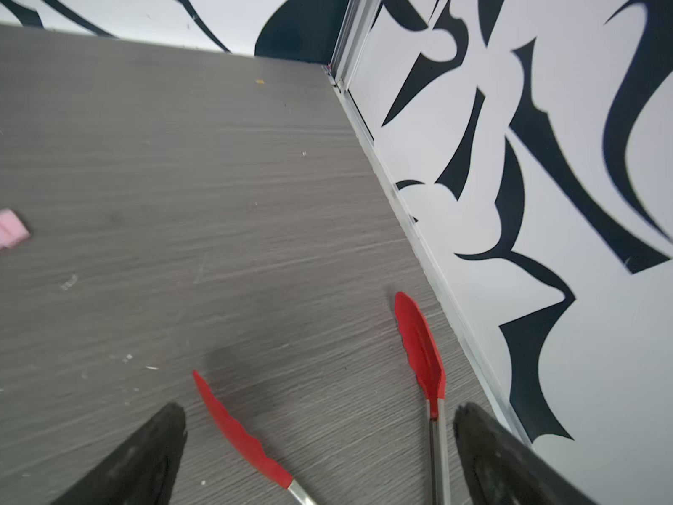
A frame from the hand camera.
From where this photo was taken, how far away is the surface at (485, 390)? ~28.6 centimetres.
Q: distance between the surface at (582, 205) and the surface at (540, 141)? ~7.0 centimetres.
Compute the depth of the surface at (446, 263) in camera coordinates. ~39.3 centimetres.
Give the depth of the surface at (540, 141) relative to the camera. ~28.3 centimetres.
What is the depth value of the surface at (582, 205)? ~26.1 centimetres.
Is the surface at (432, 305) nearer to the camera than the surface at (385, 113), or the other way round? The surface at (432, 305).
Work out how far the surface at (67, 302) is from the camera's viewpoint. ~20.6 centimetres.
how far is the surface at (446, 263) from the surface at (432, 305) in real life ~10.3 centimetres.
